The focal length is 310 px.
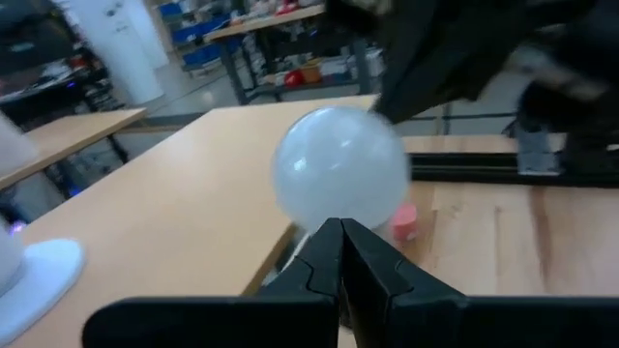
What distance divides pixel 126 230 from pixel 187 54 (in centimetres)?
542.4

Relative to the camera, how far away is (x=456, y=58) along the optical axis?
0.509 ft

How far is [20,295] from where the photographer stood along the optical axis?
52.5cm

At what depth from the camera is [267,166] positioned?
2.478 ft

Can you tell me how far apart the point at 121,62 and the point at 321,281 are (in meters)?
5.050

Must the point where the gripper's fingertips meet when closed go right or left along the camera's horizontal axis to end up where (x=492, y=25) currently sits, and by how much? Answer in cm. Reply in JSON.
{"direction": "right", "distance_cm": 7.8}

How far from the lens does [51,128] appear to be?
5.026 ft

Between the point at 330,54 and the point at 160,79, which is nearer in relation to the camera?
the point at 330,54

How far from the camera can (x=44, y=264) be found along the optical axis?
0.589 meters

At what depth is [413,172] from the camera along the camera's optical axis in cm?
57.9

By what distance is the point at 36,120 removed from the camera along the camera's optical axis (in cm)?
189.3

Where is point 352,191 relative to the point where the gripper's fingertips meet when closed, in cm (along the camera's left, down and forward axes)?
(-0.6, -1.3, 1.5)

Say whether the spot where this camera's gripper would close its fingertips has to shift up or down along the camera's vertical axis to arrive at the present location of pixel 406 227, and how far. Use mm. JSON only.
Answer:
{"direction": "down", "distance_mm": 54}

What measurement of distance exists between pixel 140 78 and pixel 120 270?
15.308 feet

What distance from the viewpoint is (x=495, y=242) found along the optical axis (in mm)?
422

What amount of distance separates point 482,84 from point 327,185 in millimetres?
123

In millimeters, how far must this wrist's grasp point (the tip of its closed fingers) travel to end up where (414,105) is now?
87

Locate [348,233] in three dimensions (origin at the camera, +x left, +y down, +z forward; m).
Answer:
(-0.010, 0.016, 0.091)

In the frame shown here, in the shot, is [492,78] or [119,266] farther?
[119,266]

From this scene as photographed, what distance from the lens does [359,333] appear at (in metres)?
0.081

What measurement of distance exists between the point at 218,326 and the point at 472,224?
1.616 feet

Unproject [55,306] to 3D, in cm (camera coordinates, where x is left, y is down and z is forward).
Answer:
(41.9, 21.2, 50.6)

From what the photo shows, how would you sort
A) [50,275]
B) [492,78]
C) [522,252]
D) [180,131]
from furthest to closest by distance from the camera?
1. [180,131]
2. [50,275]
3. [522,252]
4. [492,78]

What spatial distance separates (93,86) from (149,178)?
1.662m

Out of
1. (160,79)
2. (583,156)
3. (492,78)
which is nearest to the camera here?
(492,78)

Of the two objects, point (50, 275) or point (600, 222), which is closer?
point (600, 222)

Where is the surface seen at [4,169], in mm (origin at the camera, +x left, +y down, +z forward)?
(1036, -25, 1044)
